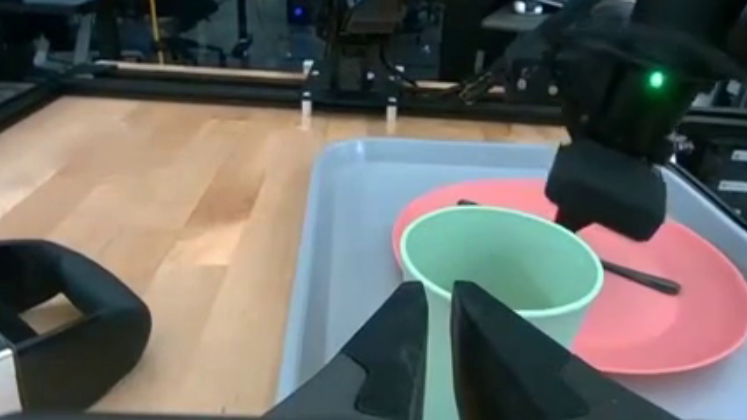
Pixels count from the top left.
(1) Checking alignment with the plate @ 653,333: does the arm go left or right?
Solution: right
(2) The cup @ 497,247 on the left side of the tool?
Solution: no
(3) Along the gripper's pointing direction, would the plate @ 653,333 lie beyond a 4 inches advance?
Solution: yes
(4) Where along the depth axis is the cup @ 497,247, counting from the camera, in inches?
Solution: 10.5 inches
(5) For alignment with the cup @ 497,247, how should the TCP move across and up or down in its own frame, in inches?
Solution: 1.7 inches to the right, 2.1 inches down
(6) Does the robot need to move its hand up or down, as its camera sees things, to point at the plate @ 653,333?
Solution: down
